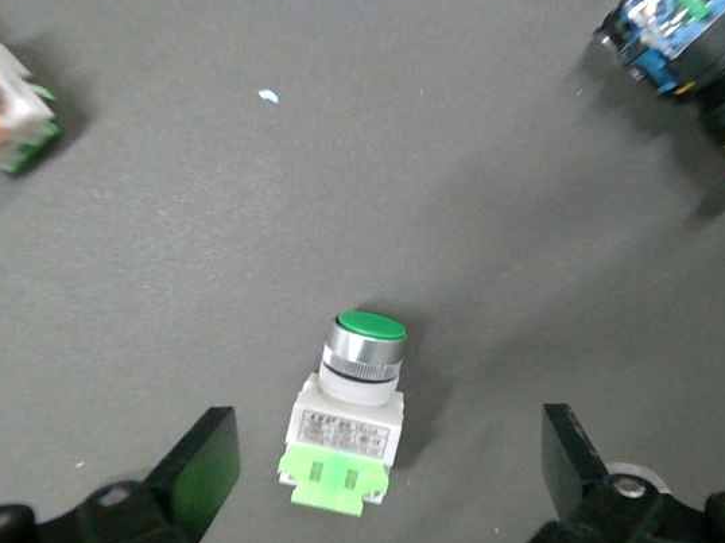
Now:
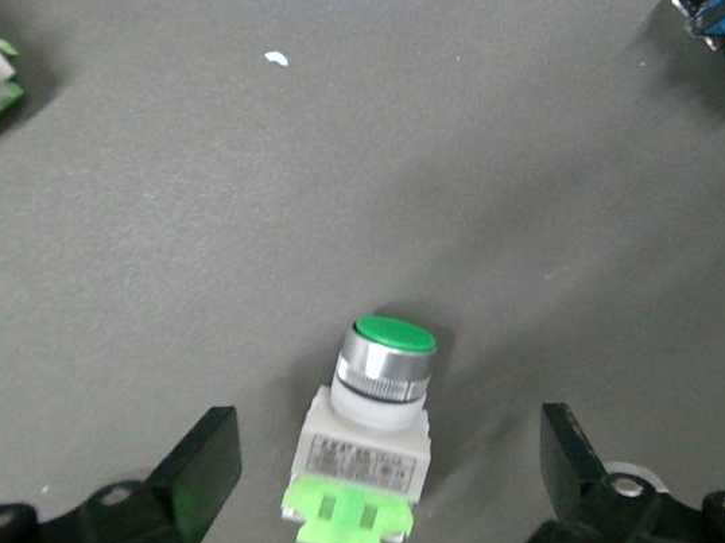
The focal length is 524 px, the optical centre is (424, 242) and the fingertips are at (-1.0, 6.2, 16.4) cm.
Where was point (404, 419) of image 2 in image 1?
[380, 396]
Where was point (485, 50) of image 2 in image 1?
[444, 84]
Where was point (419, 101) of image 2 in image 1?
[390, 129]
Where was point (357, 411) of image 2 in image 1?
[340, 390]
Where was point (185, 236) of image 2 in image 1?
[194, 247]
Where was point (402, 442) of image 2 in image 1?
[378, 416]
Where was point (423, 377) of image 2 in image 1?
[396, 361]
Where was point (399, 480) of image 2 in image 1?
[375, 447]
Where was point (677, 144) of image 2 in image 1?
[612, 160]
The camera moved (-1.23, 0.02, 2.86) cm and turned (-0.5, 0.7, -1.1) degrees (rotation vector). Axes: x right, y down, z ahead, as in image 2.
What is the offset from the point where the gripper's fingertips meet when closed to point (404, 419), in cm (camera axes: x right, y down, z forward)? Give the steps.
In image 1: (380, 396)
Lens distortion: small
With the camera's turn undone = (380, 396) rotated by (0.5, -0.7, 1.1) degrees = (371, 390)
Shift in x = 371 − 404 = -33 px
Pixels from centre = 371 − 424 = -53 px
Depth = (focal length × move right − pixels from centre × move ahead) / shift = (524 × (-1.23) − (-53) × 2.86) / (-33) = (-644.52 − (-151.58)) / (-33) = -492.94 / (-33) = 14.9 cm
Right of the camera = (x − centre x) × depth / focal length = (404 − 424) × 14.9 / 524 = -0.6 cm
Down from the camera = (y − centre y) × depth / focal length = (419 − 242) × 14.9 / 524 = 5.0 cm
Offset = (right, down, depth) − fingertips = (-0.6, 5.0, 14.9) − (-1.0, 6.2, 16.4) = (0.4, -1.2, -1.5) cm
Would the fingertips close on that exact spot? maybe
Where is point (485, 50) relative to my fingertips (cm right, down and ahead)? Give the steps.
In image 1: (444, 84)
Lens distortion: small
With the camera's turn undone = (444, 84) rotated by (0.5, -0.7, 1.1) degrees = (441, 79)
Shift in x = 441 − 485 = -44 px
Pixels from centre = 441 − 424 = 17 px
Depth = (focal length × move right − pixels from centre × move ahead) / shift = (524 × (-1.23) − 17 × 2.86) / (-44) = (-644.52 − 48.62) / (-44) = -693.14 / (-44) = 15.8 cm
Right of the camera = (x − centre x) × depth / focal length = (485 − 424) × 15.8 / 524 = 1.8 cm
Down from the camera = (y − centre y) × depth / focal length = (50 − 242) × 15.8 / 524 = -5.8 cm
Offset = (right, down, depth) − fingertips = (1.8, -5.8, 15.8) − (-1.0, 6.2, 16.4) = (2.8, -12.0, -0.6) cm
Would the fingertips close on that exact spot? no
